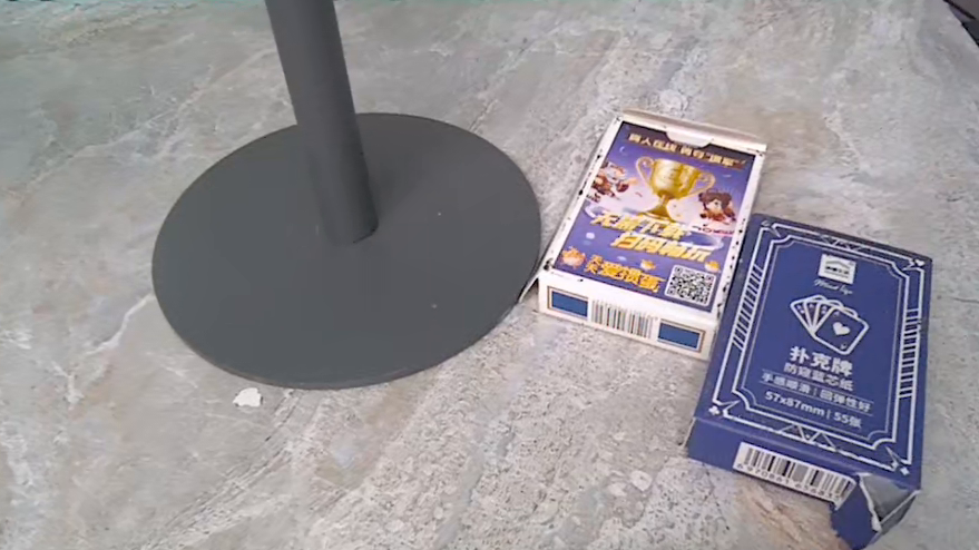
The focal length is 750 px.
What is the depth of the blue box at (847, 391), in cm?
20.9
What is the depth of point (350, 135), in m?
0.25
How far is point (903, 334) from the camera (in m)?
0.23
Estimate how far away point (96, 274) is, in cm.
26.6
